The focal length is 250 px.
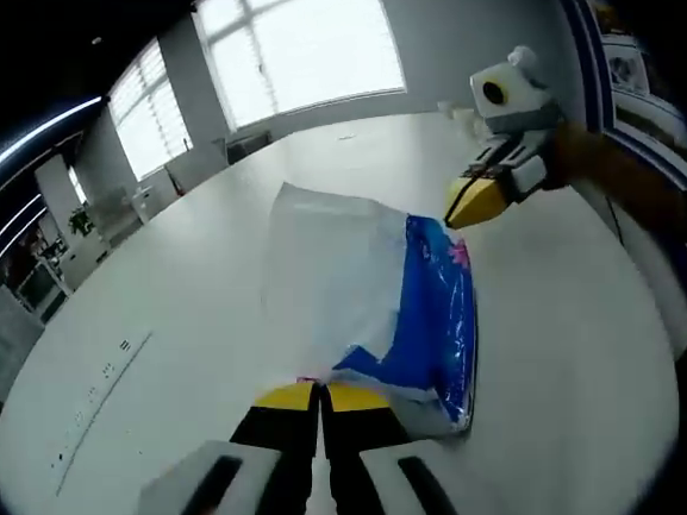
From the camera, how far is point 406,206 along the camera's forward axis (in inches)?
12.82

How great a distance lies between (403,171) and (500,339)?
35.9cm

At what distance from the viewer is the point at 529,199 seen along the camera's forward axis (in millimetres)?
284

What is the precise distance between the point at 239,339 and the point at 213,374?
40 millimetres

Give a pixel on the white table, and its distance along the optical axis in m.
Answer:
(188, 274), 0.310 m

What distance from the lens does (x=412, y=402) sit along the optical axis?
0.372ft

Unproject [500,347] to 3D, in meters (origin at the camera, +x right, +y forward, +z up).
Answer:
(0.110, 0.142, -0.061)

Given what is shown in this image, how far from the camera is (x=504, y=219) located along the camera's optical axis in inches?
10.18

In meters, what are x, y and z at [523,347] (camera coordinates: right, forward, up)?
(0.127, 0.135, -0.061)

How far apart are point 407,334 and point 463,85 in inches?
80.58

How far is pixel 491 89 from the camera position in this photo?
161mm

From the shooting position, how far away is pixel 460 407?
101 mm

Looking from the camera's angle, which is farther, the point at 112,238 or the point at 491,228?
the point at 112,238

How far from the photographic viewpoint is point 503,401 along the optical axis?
0.368 feet

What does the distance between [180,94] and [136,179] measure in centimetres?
201.6

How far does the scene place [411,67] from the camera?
145.2 cm

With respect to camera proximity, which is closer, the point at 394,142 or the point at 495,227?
the point at 495,227
